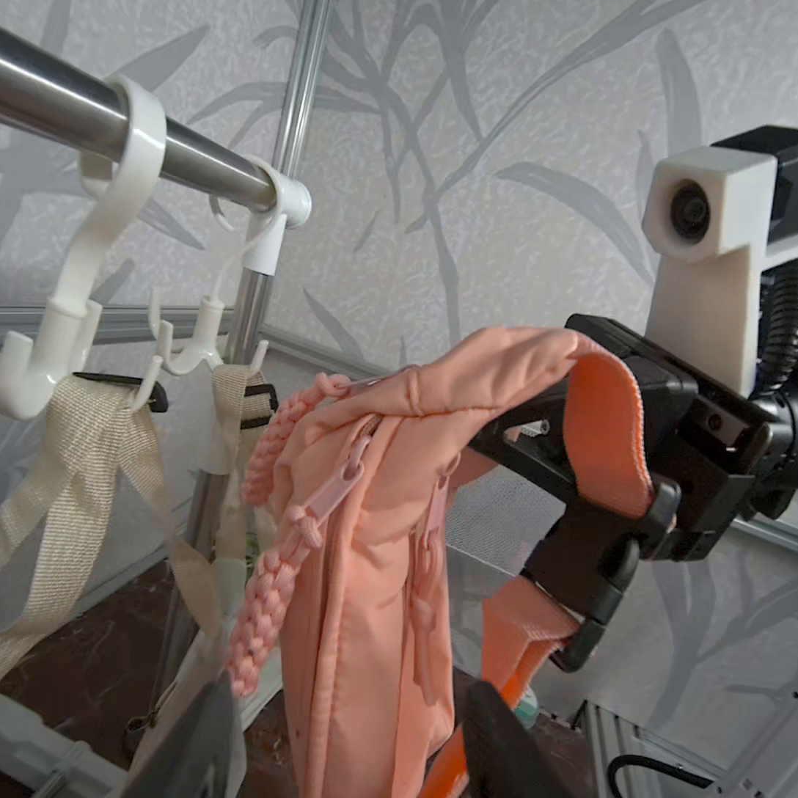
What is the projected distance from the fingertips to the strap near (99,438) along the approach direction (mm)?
Approx. 127 mm
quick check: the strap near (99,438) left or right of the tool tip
Left
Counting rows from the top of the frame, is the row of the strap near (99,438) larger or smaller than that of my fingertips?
Smaller
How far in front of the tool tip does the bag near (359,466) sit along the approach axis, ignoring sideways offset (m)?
Approx. 0.074 m
